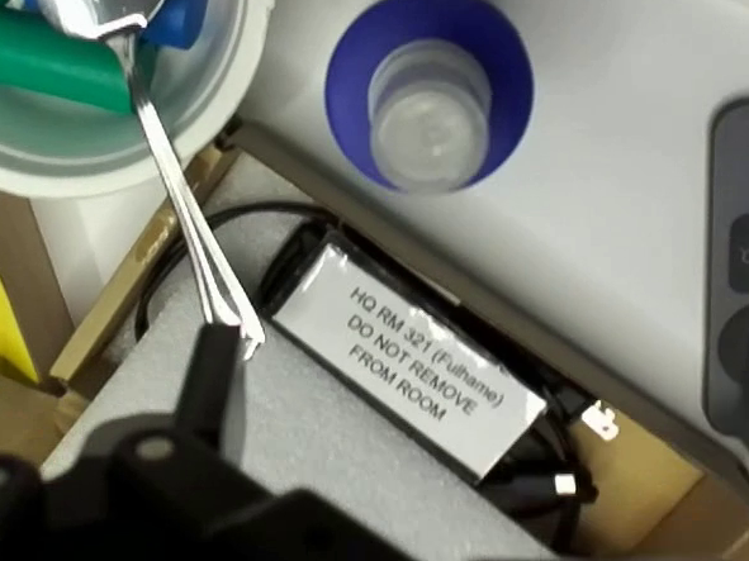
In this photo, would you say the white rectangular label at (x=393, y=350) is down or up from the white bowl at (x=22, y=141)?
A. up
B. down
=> B
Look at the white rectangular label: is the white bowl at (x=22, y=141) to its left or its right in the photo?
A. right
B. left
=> B
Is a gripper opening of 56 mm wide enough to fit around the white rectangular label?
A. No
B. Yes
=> B
